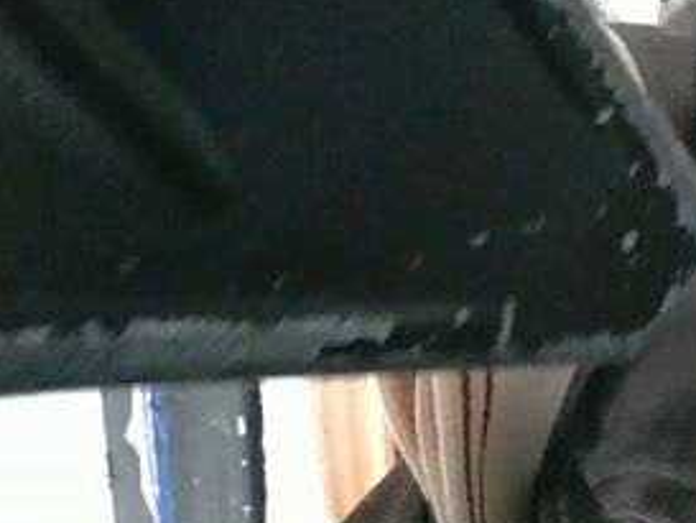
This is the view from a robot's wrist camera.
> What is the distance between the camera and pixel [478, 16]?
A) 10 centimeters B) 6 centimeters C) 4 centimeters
B
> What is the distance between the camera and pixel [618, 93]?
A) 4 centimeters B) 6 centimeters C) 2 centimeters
B
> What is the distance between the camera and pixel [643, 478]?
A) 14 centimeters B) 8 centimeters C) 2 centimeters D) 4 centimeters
A
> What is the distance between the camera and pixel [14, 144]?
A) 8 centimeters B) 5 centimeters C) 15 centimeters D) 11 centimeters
B
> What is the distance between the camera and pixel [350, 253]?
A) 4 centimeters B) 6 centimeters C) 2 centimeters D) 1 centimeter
B
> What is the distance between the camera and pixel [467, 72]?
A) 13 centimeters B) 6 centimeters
B
